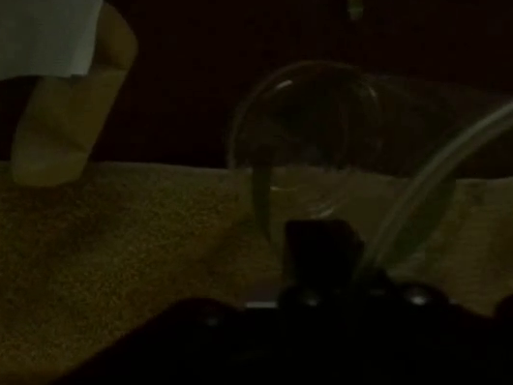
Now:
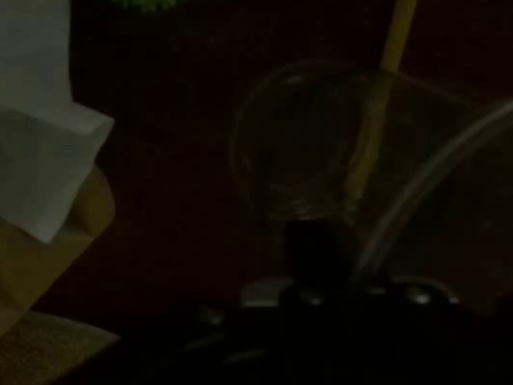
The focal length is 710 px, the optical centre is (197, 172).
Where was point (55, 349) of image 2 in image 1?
[130, 190]
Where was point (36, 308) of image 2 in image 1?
[100, 150]
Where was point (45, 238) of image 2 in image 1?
[83, 73]
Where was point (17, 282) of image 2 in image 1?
[76, 127]
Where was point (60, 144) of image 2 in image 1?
out of view
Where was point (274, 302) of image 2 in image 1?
on the gripper
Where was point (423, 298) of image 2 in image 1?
on the gripper
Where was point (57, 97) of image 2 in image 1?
out of view
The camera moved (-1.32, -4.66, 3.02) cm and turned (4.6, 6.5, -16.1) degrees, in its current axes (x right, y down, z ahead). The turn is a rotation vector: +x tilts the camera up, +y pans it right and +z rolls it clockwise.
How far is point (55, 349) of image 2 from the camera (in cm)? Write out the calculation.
Same point in image 1: (130, 190)
Lens distortion: small
Corrected for the turn = (130, 190) rotated by (-4.6, -6.5, 16.1) degrees = (38, 216)
Disparity in y = 216 - 349 = -133 px
Pixels from centre = 216 - 172 = 44 px
Depth = (focal length * move down - pixels from centre * move ahead) / disparity = (710 * (-4.66) - 44 * 3.02) / (-133) = (-3308.6 - 132.88) / (-133) = -3441.48 / (-133) = 25.9 cm
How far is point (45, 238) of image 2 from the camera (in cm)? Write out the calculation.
Same point in image 1: (83, 73)
Lens distortion: small
Corrected for the turn = (83, 73) rotated by (-4.6, -6.5, 16.1) degrees = (26, 89)
Disparity in y = 89 - 238 = -149 px
Pixels from centre = 89 - 172 = -83 px
Depth = (focal length * move down - pixels from centre * move ahead) / disparity = (710 * (-4.66) - (-83) * 3.02) / (-149) = (-3308.6 - (-250.66)) / (-149) = -3057.94 / (-149) = 20.5 cm
